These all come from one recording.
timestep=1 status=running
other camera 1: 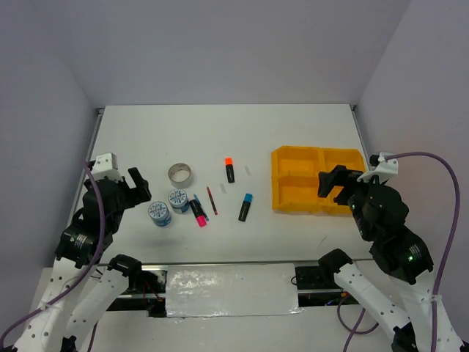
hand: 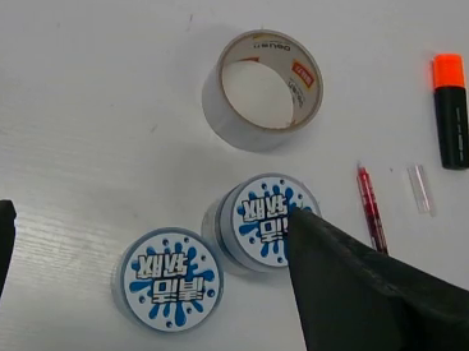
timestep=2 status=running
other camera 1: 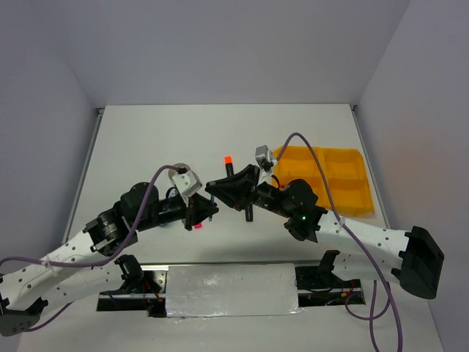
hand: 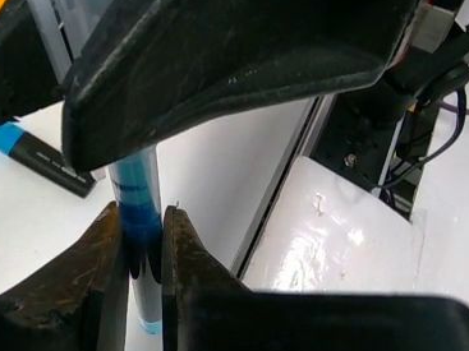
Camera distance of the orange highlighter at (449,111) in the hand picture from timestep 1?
approx. 46.2cm
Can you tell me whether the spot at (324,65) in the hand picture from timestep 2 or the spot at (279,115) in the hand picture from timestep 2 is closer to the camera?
the spot at (324,65) in the hand picture from timestep 2
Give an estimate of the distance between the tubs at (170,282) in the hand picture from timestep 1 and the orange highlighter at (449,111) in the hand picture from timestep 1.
approx. 30.2cm
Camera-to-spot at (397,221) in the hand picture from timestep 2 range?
approx. 50.3cm
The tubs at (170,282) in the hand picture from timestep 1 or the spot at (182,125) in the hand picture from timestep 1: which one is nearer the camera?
the tubs at (170,282) in the hand picture from timestep 1
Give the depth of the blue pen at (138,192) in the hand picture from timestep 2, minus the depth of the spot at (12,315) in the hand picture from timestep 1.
-21.9cm
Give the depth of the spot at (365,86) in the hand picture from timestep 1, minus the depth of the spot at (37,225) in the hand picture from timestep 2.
6.9cm
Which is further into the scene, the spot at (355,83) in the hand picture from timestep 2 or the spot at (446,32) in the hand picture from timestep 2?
the spot at (446,32) in the hand picture from timestep 2
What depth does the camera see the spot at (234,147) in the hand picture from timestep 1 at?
approx. 40.7cm
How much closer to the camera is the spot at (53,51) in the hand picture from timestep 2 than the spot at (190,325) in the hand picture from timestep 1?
22.1cm
